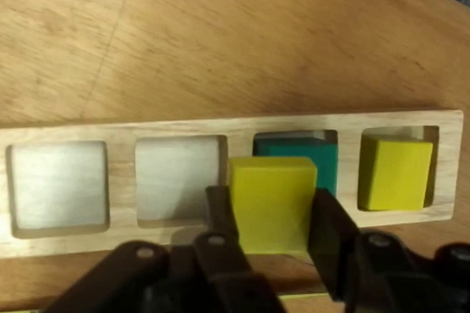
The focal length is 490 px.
Ignore everything else; how wide is the yellow square block @ <393, 157>, in centimetres? Format: JSON
Answer: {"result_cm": 3.1}
Let me check the distance from the yellow square block @ <393, 157> to the peg board @ <10, 241>. Measure in centimetres. Format: JSON
Answer: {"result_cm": 16.6}
